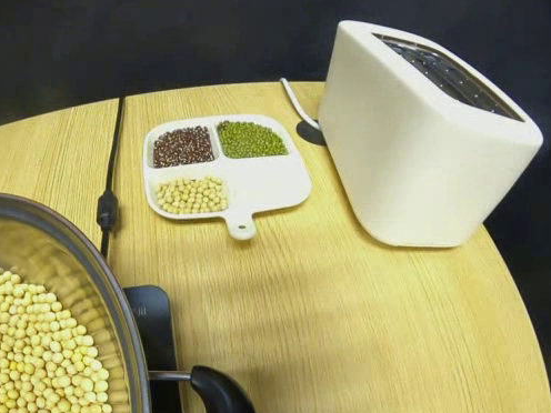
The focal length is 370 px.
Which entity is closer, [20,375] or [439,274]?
[20,375]

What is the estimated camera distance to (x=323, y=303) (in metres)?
0.233

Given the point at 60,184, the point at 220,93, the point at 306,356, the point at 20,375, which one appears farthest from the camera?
the point at 220,93

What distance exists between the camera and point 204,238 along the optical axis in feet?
0.845

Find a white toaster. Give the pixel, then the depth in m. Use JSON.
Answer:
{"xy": [419, 132], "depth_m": 0.195}

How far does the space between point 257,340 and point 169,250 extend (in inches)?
3.83

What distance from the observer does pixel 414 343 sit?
221 millimetres

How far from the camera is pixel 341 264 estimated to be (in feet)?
0.844

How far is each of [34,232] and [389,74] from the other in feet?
0.782

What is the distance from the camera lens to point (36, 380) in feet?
0.469

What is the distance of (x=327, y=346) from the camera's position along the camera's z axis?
0.694ft

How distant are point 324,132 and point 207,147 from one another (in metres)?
0.115

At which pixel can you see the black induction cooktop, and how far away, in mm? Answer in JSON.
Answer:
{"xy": [159, 333], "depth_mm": 193}

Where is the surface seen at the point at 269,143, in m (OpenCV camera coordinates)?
(-0.003, -0.066, 0.324)

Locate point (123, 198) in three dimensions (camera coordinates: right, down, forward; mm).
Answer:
(-124, -11, 276)

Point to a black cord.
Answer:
(108, 211)

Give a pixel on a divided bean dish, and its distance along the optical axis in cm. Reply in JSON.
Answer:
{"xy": [226, 165], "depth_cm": 29.4}

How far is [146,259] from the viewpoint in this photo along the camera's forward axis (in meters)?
0.239

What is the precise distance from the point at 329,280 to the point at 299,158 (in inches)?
4.99

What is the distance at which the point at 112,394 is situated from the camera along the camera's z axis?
14.3cm

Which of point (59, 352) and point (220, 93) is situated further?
point (220, 93)
